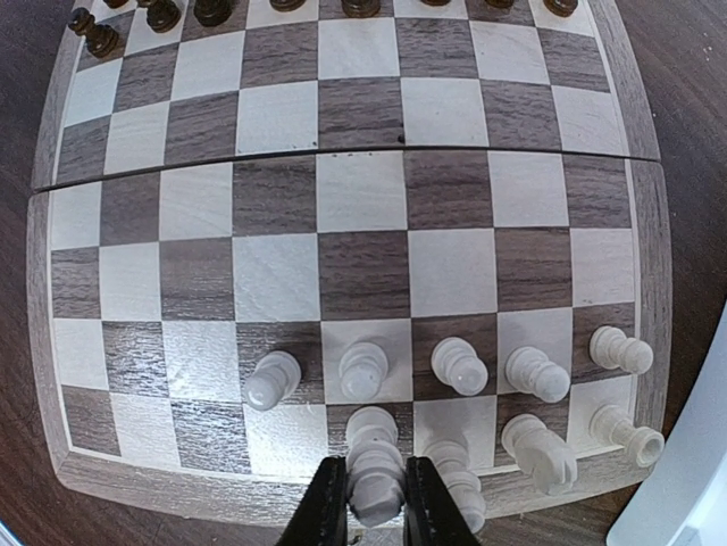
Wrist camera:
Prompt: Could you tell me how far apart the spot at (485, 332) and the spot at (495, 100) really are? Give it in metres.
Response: Just about 0.086 metres.

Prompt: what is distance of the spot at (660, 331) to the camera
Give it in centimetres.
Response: It's about 12.8 centimetres away.

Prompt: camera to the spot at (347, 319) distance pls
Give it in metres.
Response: Close to 0.129 metres.

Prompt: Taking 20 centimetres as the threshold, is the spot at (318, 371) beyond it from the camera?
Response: nope

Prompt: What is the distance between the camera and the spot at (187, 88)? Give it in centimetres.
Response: About 13.2 centimetres.

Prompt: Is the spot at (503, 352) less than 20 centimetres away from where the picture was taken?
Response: yep

